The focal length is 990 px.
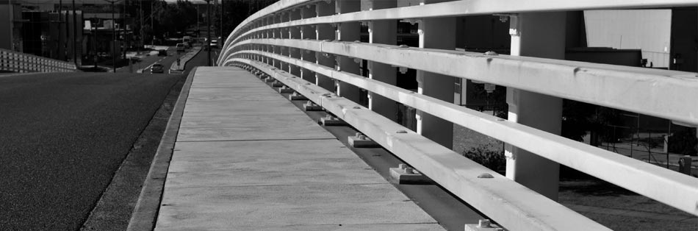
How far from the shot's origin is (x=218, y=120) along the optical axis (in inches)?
361

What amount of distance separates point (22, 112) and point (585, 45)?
5543 centimetres

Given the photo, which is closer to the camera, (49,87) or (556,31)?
(556,31)

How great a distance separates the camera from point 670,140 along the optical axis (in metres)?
51.4

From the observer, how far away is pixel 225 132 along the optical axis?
821 centimetres

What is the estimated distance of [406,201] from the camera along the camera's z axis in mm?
5129

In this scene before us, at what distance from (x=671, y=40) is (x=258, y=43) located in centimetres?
3027

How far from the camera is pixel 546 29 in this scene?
159 inches

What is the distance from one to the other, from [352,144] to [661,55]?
190 ft

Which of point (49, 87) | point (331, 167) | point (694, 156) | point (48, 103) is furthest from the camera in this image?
point (694, 156)

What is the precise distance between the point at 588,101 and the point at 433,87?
2.56 metres

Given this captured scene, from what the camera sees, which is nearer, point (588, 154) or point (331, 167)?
point (588, 154)

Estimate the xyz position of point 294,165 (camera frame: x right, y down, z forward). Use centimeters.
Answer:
(-35, 32, 640)

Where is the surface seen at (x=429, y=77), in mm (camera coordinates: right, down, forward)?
(462, -217, 5684)

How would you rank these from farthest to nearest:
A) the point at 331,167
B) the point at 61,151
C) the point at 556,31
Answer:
the point at 61,151
the point at 331,167
the point at 556,31

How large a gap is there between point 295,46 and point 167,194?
6.29 metres

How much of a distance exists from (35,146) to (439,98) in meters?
3.93

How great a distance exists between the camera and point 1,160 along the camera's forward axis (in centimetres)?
721

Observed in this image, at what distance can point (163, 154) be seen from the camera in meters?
6.89

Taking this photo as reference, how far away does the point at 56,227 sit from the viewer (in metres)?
4.93

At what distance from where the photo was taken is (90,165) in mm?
7023

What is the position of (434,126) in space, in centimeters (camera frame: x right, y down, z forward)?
(50, 6, 578)

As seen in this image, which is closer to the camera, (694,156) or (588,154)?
(588,154)
